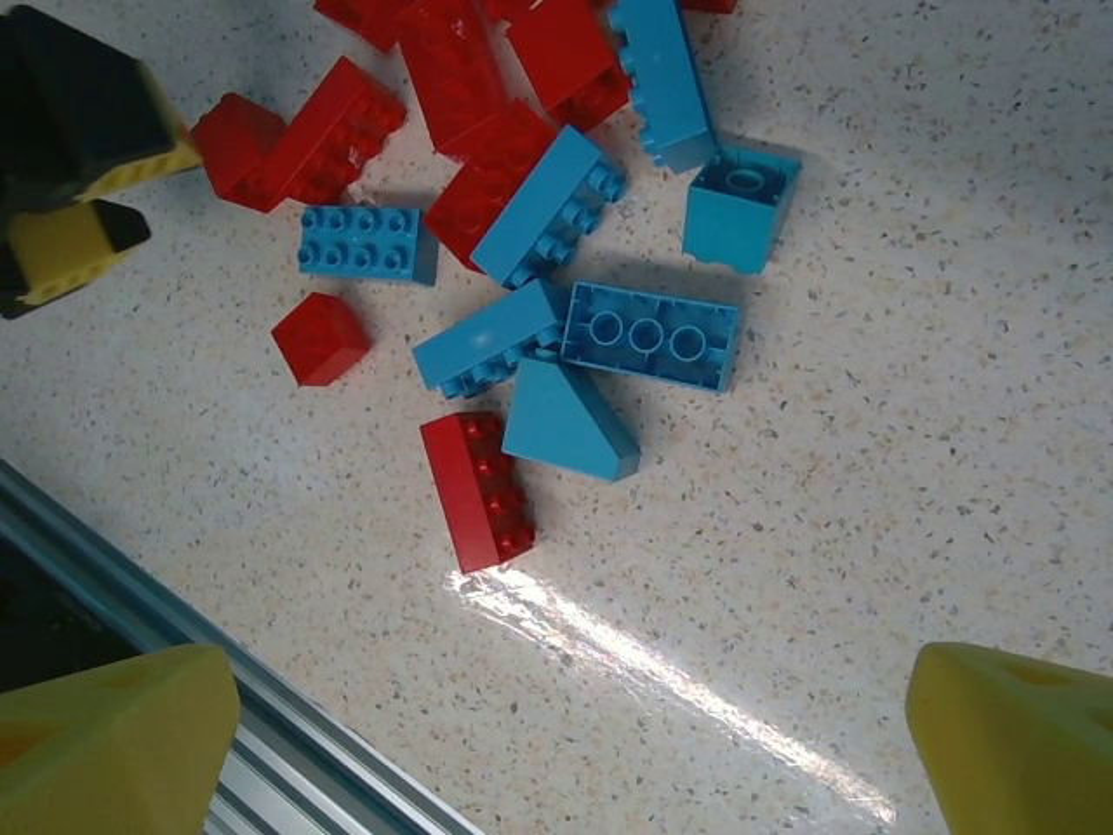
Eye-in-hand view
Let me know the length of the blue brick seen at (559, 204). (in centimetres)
6.2 centimetres
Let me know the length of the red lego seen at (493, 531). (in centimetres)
6.2 centimetres
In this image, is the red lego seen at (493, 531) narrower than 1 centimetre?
Nope
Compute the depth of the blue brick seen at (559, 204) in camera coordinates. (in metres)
0.256 metres
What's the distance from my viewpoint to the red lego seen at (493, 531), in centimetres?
27.3 centimetres
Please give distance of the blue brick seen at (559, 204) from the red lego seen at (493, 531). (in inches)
5.1 inches
